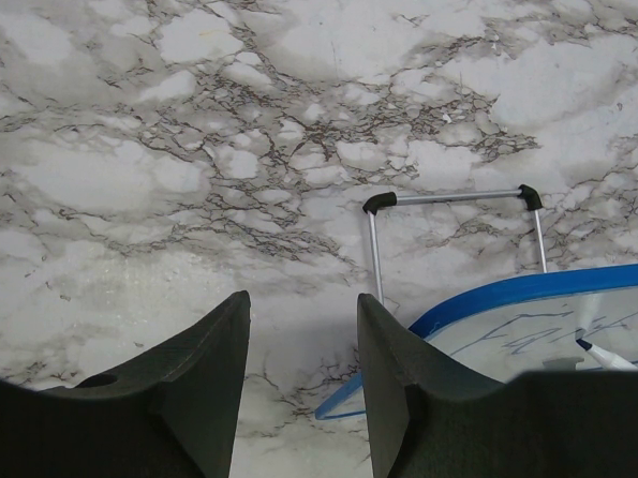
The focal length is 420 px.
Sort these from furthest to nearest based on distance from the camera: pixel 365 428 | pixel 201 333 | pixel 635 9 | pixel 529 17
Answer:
1. pixel 635 9
2. pixel 529 17
3. pixel 365 428
4. pixel 201 333

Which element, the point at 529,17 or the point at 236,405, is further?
the point at 529,17

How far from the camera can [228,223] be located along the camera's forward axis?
0.958ft

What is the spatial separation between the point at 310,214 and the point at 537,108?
0.229 meters

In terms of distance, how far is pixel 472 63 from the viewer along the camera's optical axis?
35.8cm

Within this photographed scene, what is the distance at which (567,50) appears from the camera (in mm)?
384

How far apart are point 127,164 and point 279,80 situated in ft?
0.408

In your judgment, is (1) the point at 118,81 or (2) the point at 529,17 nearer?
(1) the point at 118,81

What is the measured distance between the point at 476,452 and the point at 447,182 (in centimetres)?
31.1

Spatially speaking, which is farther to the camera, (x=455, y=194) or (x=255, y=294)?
(x=455, y=194)

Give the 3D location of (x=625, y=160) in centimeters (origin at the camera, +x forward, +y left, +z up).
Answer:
(38.4, -28.3, 7.3)

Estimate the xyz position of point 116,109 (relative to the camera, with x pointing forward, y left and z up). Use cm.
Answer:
(28.5, 13.7, 8.7)

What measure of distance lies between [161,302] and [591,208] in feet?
1.191

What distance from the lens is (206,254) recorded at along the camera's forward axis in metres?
0.286

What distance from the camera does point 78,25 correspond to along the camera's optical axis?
28.7 cm

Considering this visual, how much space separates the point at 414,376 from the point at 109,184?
262mm

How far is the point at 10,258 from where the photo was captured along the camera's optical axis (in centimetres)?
25.8

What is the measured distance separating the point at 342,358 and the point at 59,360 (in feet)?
0.598

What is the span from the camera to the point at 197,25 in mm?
306

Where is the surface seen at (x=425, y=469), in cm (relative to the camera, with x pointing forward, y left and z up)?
(6.1, -1.6, -3.4)

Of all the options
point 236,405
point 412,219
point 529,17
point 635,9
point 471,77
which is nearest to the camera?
point 236,405

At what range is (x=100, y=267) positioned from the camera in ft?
0.883

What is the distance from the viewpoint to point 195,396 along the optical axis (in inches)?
3.38
